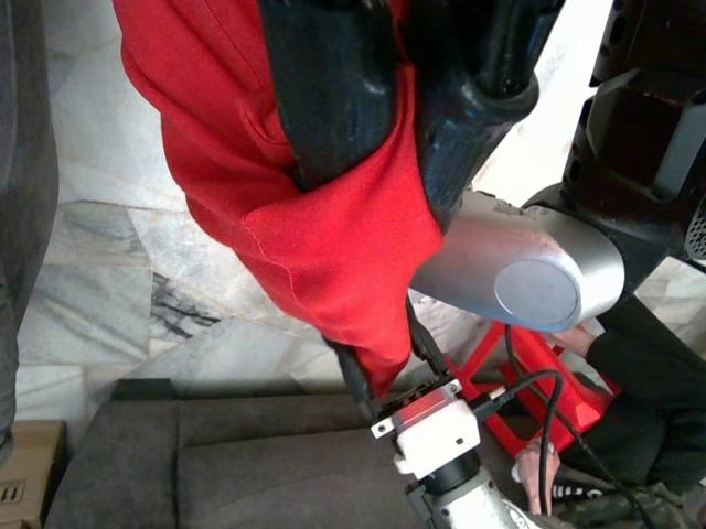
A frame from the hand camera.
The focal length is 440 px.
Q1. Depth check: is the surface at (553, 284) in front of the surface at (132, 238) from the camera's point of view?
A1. Yep

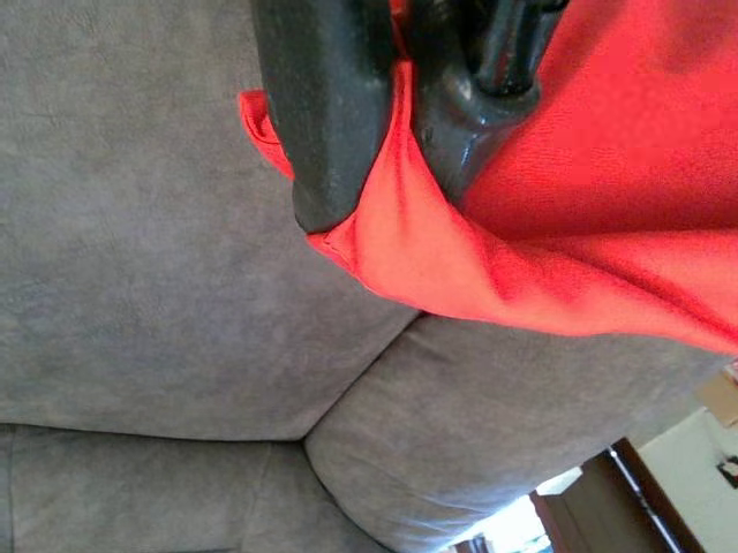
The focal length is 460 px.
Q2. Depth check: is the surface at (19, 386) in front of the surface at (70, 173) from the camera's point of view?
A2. Nope

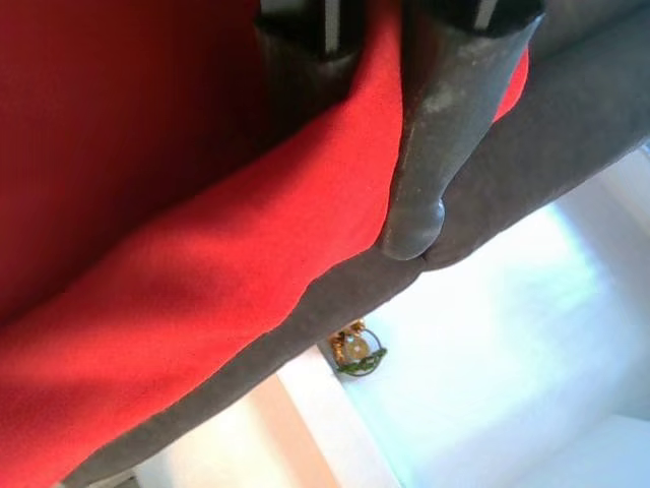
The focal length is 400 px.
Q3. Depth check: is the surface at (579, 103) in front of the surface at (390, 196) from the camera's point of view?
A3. Nope

